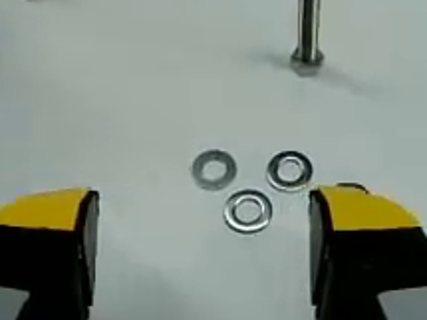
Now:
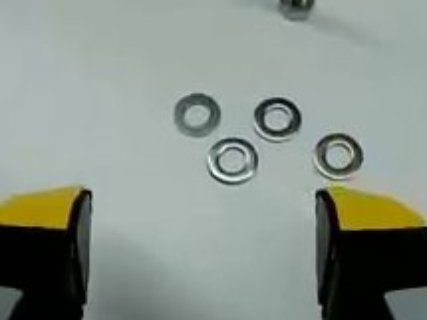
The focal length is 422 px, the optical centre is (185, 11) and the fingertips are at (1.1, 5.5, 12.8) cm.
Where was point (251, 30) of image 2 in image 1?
[262, 87]
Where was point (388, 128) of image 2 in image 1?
[397, 172]
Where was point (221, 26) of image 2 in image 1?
[234, 85]
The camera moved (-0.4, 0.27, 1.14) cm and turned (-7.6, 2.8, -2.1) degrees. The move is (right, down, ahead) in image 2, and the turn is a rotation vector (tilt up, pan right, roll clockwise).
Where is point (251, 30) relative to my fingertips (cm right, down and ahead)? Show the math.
Same point in image 1: (262, 87)
Lens distortion: too large to triangulate
Estimated depth ~ 19.6 cm
Right of the camera = (x - centre x) * depth / focal length = (251 - 185) * 19.6 / 422 = 3.1 cm
Down from the camera = (y - centre y) * depth / focal length = (30 - 11) * 19.6 / 422 = 0.9 cm
From the fingertips = (right, down, depth) - fingertips = (3.1, 0.9, 19.6) - (1.1, 5.5, 12.8) = (2.0, -4.6, 6.8) cm
Is that point where the fingertips would close? no
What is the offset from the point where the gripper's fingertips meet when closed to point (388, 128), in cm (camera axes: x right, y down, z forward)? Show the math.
Same point in image 1: (397, 172)
Lens distortion: too large to triangulate
Estimated depth ~ 15.4 cm
Right of the camera ~ 8.3 cm
Down from the camera ~ 4.8 cm
From the fingertips = (right, down, depth) - fingertips = (8.3, 4.8, 15.4) - (1.1, 5.5, 12.8) = (7.2, -0.7, 2.6) cm
Is that point where the fingertips would close? no
